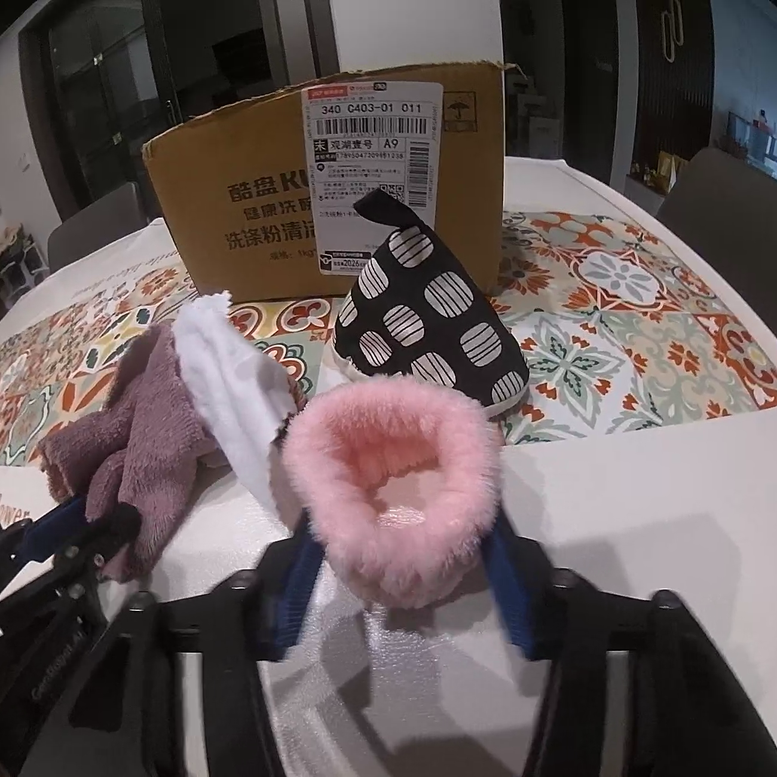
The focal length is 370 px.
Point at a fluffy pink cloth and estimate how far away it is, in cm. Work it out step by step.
Pixel: (368, 433)
Opposite edges: (312, 526), (499, 444)
Size in the image = √((499 - 312)² + (526 - 444)²) = 204 px
Actual size ≈ 5.7 cm
Depth = focal length × actual size / size in the image = 370 × 5.7 / 204 = 10.3 cm
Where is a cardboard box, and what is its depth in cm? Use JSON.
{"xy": [229, 174], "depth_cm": 16.9}
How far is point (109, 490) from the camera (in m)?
0.14
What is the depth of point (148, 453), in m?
0.13
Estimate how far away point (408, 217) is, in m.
0.12
